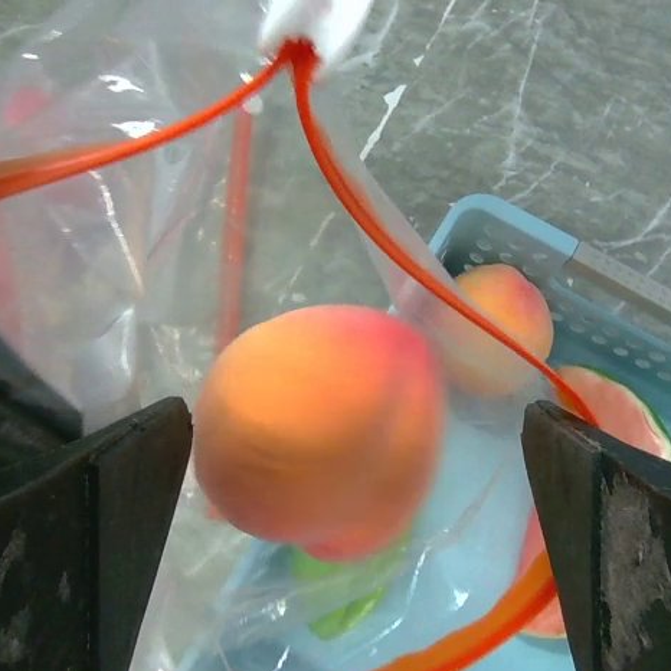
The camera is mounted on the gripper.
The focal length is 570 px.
<question>How much more forward travel do the fingers need to be level with the bag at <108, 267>?</question>
<answer>About 17.6 centimeters along the axis.</answer>
<question>Distance the end effector must still advance to come level with the watermelon slice at <622, 416>?</question>
<answer>Looks like 8.0 centimeters.</answer>
<question>so is the bag left of the tool tip or what
(Y/N)</question>
<answer>Y</answer>
<question>L/R offset to the watermelon slice at <622, 416> from the tips?</question>
<answer>About 13.5 centimeters to the right, I think.</answer>
